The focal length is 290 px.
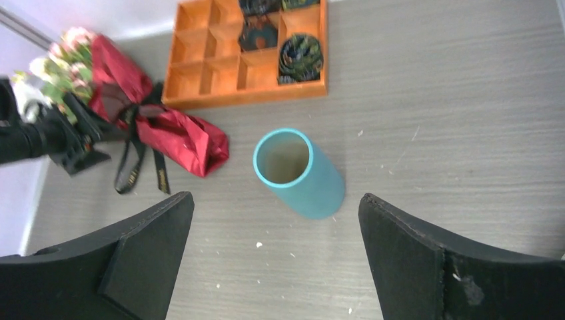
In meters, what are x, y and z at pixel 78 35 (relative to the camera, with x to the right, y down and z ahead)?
(-0.511, -0.327, 0.725)

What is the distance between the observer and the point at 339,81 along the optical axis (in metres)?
0.56

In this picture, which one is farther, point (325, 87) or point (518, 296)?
point (325, 87)

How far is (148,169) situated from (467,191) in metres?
0.61

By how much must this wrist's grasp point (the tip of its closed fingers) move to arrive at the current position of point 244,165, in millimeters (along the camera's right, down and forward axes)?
(-66, -15, 420)

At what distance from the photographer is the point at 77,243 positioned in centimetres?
8.3

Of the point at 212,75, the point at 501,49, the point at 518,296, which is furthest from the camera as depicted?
the point at 212,75

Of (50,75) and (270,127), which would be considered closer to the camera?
(270,127)

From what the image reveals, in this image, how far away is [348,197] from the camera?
1.633 feet

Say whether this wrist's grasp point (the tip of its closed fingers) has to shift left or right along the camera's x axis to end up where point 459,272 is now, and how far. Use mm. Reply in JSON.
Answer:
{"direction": "right", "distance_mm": 45}

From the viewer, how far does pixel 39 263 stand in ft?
0.18

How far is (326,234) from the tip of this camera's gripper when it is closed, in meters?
0.37

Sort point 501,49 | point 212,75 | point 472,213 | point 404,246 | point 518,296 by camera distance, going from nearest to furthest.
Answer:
point 518,296, point 404,246, point 472,213, point 501,49, point 212,75

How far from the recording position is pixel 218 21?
0.67 metres

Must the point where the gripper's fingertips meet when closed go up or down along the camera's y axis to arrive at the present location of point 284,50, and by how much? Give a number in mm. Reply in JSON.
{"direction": "up", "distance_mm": 221}

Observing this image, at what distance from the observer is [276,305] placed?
48.5 cm

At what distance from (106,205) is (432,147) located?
671 millimetres

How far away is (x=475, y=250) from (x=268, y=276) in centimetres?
46.5

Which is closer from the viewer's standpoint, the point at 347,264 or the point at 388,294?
the point at 388,294

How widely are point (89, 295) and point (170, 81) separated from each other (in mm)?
628

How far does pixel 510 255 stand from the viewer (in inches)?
2.75

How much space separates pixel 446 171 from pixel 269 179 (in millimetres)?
305

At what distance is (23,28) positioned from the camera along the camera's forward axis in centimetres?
74.6

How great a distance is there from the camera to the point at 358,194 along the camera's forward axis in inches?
19.47

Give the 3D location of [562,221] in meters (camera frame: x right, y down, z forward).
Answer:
(0.403, 0.082, 0.406)

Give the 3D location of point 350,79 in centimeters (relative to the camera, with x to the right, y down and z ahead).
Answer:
(13.7, -16.3, 55.4)

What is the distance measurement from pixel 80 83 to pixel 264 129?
18.67 inches
